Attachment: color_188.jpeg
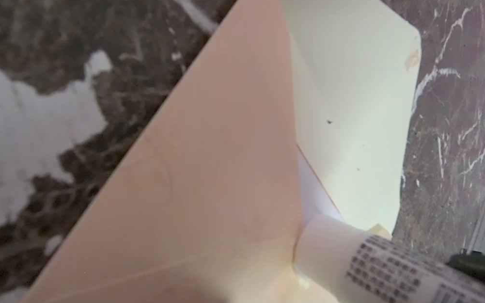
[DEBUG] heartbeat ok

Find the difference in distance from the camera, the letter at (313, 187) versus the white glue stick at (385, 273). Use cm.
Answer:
3.1 centimetres.
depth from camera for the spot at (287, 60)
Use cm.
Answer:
11.1 centimetres.
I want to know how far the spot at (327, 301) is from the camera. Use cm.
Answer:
13.7 centimetres.
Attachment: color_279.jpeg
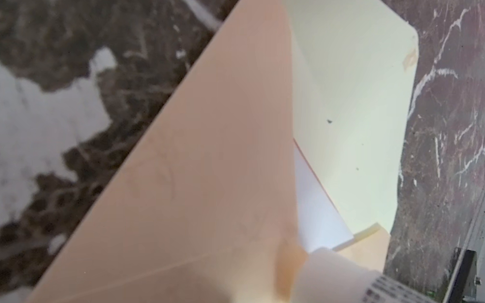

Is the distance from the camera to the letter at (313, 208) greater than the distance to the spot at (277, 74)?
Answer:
Yes.
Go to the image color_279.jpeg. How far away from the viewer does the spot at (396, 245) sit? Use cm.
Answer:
21.3 centimetres.
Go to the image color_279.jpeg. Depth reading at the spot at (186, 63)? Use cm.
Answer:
8.2 centimetres.
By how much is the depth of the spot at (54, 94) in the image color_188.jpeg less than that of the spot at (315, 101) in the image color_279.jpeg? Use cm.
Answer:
6.3 centimetres.
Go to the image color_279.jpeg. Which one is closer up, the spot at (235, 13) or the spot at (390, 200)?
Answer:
The spot at (235, 13).
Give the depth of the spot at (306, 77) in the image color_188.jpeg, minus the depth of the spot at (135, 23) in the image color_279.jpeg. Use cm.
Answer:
4.9 centimetres.
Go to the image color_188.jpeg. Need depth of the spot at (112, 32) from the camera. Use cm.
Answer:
6.9 centimetres.
